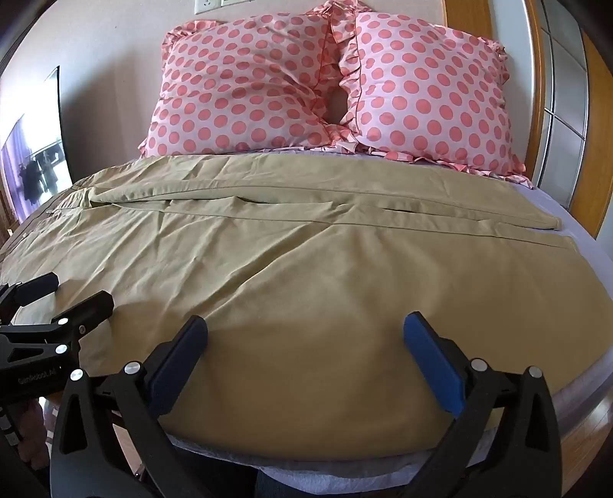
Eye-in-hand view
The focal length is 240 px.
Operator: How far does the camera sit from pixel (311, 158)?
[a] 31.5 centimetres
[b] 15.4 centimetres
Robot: [a] 31.5 centimetres
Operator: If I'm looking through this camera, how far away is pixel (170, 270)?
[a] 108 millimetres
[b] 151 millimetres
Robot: [b] 151 millimetres
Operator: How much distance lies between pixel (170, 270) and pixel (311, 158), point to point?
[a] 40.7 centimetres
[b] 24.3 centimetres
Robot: [b] 24.3 centimetres
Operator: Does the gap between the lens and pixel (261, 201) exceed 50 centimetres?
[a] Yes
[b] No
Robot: [b] No
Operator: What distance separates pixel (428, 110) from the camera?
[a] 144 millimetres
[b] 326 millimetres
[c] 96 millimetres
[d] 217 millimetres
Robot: [b] 326 millimetres
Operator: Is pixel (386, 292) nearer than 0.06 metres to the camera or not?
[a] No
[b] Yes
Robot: [a] No
